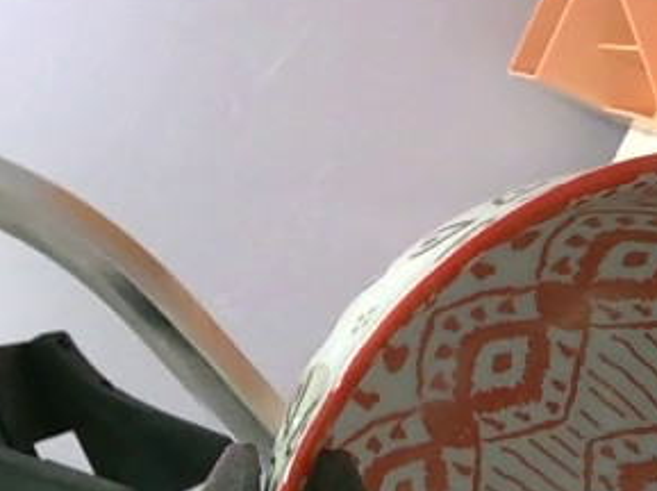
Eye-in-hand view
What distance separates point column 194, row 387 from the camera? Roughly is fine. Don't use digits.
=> eight inches
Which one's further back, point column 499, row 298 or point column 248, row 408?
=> point column 248, row 408
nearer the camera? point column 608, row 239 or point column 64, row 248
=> point column 608, row 239
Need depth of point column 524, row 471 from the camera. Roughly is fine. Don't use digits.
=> seven inches
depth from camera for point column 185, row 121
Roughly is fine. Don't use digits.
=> twenty-six inches
